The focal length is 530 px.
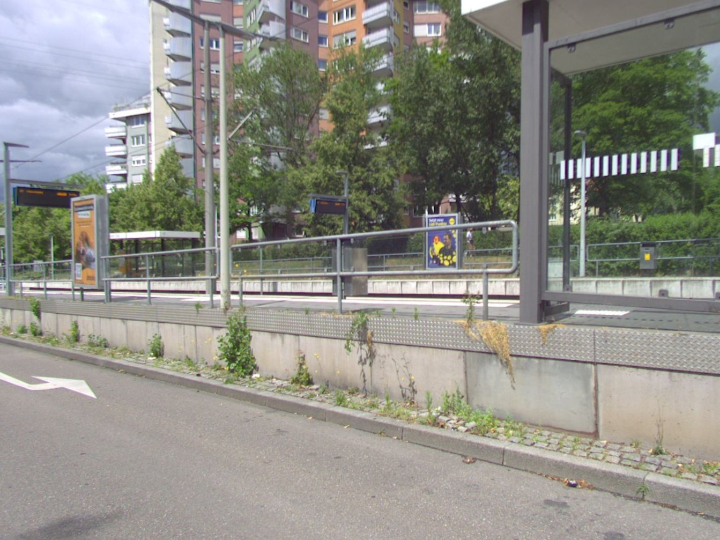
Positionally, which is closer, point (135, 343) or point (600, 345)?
point (600, 345)

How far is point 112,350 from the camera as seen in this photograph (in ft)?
32.6

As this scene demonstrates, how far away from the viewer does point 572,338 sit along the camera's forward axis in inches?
169

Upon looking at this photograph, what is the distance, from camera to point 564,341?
4.30 metres

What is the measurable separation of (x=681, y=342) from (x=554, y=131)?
1932 millimetres

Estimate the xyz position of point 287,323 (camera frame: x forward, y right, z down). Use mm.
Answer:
(6688, -900, 649)

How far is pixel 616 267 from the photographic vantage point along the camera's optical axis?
22787mm

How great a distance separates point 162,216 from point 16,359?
119 feet

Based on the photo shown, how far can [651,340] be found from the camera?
3835 mm

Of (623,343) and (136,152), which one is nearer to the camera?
(623,343)

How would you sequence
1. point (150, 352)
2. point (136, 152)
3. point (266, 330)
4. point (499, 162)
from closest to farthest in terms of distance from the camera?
point (266, 330) < point (150, 352) < point (499, 162) < point (136, 152)

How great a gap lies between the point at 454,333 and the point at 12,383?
6.59m

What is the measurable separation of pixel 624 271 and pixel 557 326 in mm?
21150

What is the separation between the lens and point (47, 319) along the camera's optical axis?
12.6 m

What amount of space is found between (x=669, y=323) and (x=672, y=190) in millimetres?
1009

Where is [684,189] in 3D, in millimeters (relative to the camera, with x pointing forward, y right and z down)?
(3794, 2347, -566)

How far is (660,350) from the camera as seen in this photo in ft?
12.5

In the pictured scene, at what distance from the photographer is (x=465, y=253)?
17711 millimetres

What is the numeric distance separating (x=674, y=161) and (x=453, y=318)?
7.54ft

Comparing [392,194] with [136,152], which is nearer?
[392,194]

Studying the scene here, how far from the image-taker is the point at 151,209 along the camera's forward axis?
148 ft

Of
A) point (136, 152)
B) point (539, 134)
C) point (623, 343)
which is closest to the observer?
point (623, 343)

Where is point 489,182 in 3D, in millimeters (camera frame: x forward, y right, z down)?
(31961, 7851, -5133)
